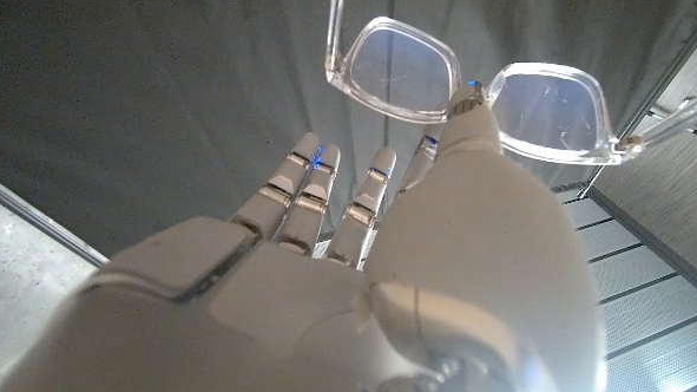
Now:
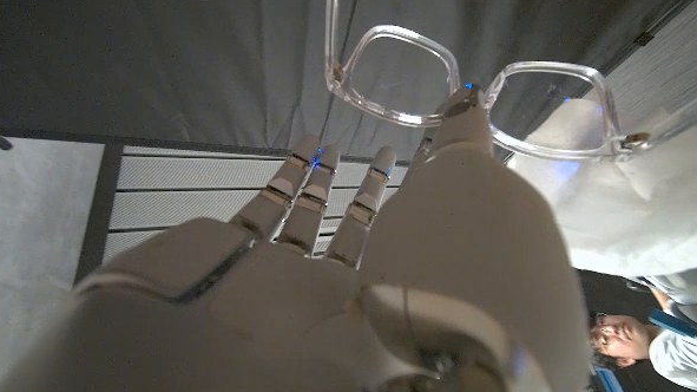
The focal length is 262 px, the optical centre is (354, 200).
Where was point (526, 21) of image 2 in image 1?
[577, 21]
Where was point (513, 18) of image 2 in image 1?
[560, 24]
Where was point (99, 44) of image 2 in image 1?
[190, 187]
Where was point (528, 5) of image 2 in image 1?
[574, 5]
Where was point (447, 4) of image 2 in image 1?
[481, 41]
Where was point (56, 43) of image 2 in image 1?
[161, 197]
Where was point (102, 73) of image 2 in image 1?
[194, 210]
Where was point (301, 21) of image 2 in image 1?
[343, 111]
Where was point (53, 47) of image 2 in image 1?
[160, 201]
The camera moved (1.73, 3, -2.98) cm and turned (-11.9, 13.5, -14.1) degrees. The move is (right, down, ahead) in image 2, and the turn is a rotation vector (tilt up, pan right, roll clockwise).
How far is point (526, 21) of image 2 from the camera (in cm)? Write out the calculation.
Match in image 1: (577, 21)
Lens distortion: small, but non-square pixels can throw off triangulation
Depth by eye ≈ 59.8 cm
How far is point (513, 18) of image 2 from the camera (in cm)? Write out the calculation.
Match in image 1: (560, 24)
Lens distortion: small, but non-square pixels can throw off triangulation
Depth by eye ≈ 58.5 cm
